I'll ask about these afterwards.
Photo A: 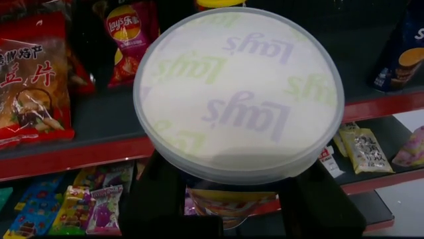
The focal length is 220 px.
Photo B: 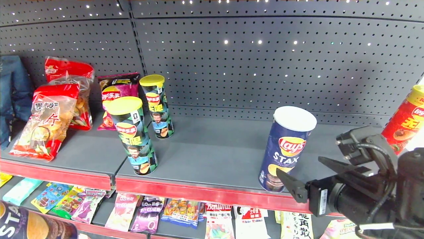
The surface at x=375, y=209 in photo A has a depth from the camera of one hundred seven centimetres.
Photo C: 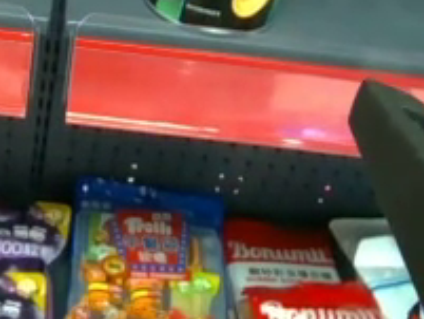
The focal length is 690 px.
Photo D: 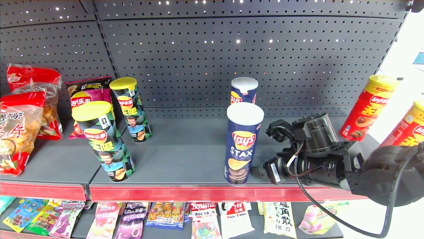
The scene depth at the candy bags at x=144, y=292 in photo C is sixty-seven centimetres.
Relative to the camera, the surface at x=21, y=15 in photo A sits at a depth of forty-six centimetres.
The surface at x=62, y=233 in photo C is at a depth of seventy-one centimetres.
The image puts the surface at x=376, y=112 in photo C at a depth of thirteen centimetres.
